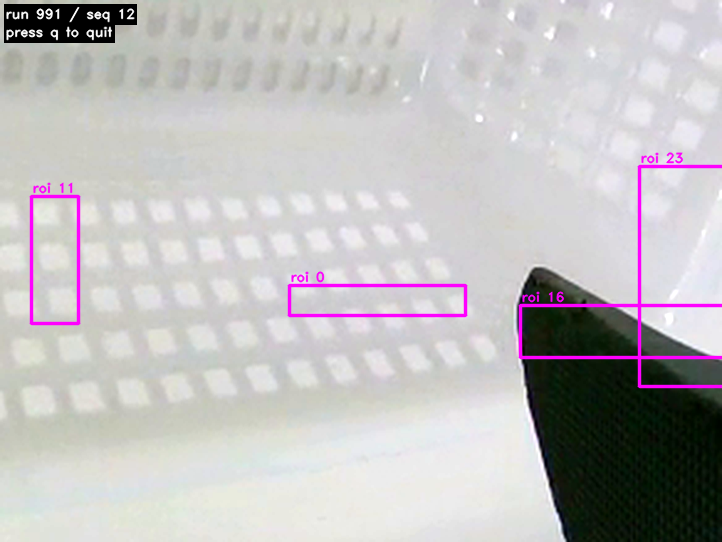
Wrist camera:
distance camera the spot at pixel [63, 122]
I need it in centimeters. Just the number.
25.3

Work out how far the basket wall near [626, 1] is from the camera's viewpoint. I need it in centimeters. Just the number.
25.2

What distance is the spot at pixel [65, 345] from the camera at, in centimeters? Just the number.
21.1

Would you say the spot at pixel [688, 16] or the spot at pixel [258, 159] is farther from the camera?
spot at pixel [258, 159]

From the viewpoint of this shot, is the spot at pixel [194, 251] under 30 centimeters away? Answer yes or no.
yes

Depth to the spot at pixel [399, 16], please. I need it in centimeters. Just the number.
28.8

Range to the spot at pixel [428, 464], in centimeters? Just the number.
42.7

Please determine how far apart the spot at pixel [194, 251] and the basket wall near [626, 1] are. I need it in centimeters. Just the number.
12.8

